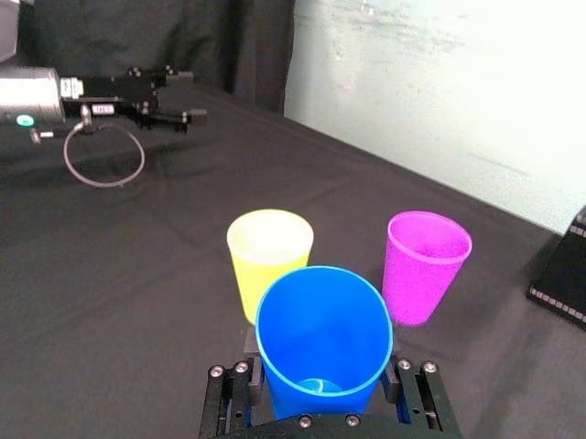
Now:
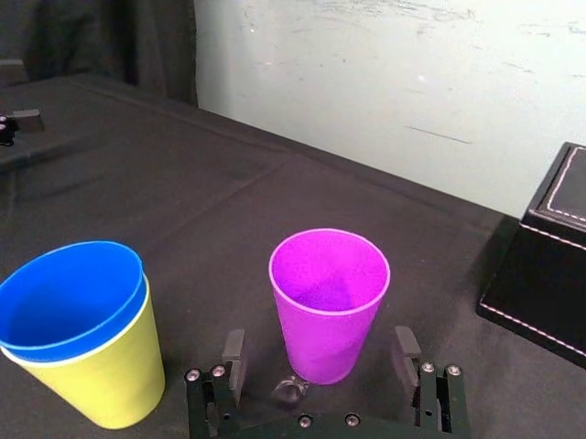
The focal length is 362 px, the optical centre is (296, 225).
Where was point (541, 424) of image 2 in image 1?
[571, 374]
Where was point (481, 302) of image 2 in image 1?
[531, 289]
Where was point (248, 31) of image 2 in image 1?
[334, 58]
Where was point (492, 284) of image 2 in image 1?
[542, 274]
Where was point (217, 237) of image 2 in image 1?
[320, 220]
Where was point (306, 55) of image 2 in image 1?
[384, 83]
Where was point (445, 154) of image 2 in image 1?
[502, 182]
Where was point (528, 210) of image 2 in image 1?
[576, 218]
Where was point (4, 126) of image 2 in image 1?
[186, 119]
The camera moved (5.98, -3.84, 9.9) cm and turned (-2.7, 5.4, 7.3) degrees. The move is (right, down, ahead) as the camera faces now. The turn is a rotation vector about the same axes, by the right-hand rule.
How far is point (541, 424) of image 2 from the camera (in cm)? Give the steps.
In image 1: (571, 374)
Lens distortion: small
Without the rotation = (571, 374) rotated by (2.7, -5.4, -7.3) degrees = (531, 315)
Parallax in y = 315 - 424 = -109 px
Pixels from centre = 315 - 225 = 90 px
Depth = (focal length · move down - pixels from centre · move ahead) / parallax = (362 · (-3.84) - 90 · 9.9) / (-109) = (-1390.08 - 891) / (-109) = -2281.08 / (-109) = 20.9 cm
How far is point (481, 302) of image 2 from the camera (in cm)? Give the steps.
In image 1: (531, 289)
Lens distortion: small
Without the rotation = (531, 289) rotated by (2.7, -5.4, -7.3) degrees = (489, 242)
Parallax in y = 242 - 302 = -60 px
Pixels from centre = 242 - 225 = 17 px
Depth = (focal length · move down - pixels from centre · move ahead) / parallax = (362 · (-3.84) - 17 · 9.9) / (-60) = (-1390.08 - 168.3) / (-60) = -1558.38 / (-60) = 26.0 cm
